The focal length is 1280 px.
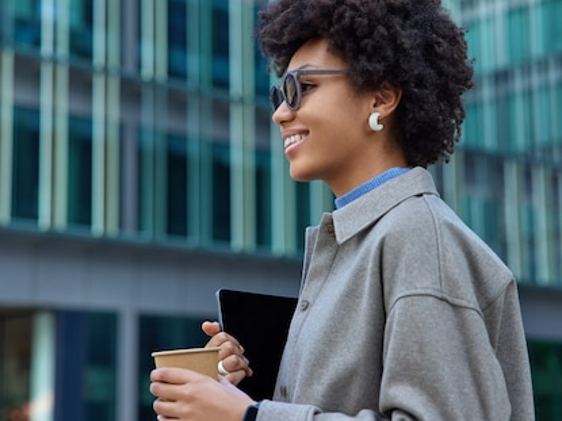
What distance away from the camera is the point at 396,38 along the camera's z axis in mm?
2328

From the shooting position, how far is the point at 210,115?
1085 inches

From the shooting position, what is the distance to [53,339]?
983 inches

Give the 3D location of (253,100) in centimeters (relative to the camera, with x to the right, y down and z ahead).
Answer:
(-60, -243, 2843)

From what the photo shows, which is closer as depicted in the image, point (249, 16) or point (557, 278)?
point (249, 16)

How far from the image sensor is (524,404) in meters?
2.22

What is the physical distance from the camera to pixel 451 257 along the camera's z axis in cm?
209

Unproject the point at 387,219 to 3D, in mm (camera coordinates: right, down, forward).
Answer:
(184, 16, 2202)

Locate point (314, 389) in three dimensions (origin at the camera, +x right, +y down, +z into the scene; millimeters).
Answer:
(57, 300, 2151)

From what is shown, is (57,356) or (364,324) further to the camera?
(57,356)

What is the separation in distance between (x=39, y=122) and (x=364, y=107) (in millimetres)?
22833

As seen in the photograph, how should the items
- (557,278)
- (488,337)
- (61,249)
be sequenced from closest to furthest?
(488,337) → (61,249) → (557,278)

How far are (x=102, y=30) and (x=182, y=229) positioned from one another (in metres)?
4.36

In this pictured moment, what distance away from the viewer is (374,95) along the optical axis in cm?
235

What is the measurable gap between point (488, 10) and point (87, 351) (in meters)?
21.5

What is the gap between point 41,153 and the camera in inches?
963

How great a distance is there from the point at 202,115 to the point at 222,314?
25.0 m

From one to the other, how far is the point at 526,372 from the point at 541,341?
3239cm

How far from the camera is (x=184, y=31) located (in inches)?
1085

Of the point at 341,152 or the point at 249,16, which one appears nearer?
the point at 341,152

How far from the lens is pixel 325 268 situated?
2.33 m

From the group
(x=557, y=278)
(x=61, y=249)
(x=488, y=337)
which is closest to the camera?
(x=488, y=337)

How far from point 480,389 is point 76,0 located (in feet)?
80.0
